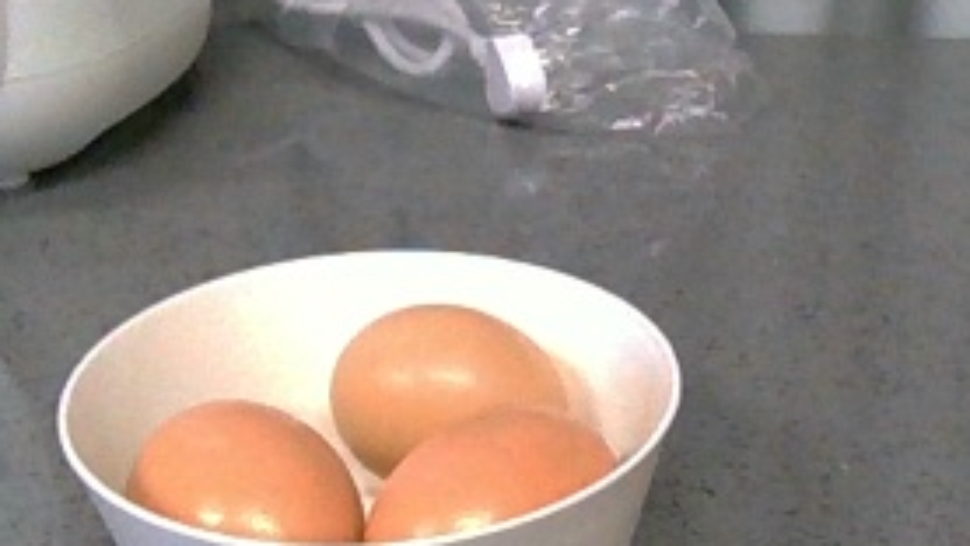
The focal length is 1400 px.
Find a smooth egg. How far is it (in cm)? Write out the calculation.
Pixel: (239, 470)
Edge pixels: (144, 444), (358, 497)
Size in the image = √((358 − 144)² + (497 − 444)²) = 220 px
Real size ≈ 4.2 cm
Depth = focal length × real size / size in the image = 1400 × 4.2 / 220 = 26.7 cm
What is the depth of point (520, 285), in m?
0.318
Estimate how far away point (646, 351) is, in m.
0.292
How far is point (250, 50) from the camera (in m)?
0.636
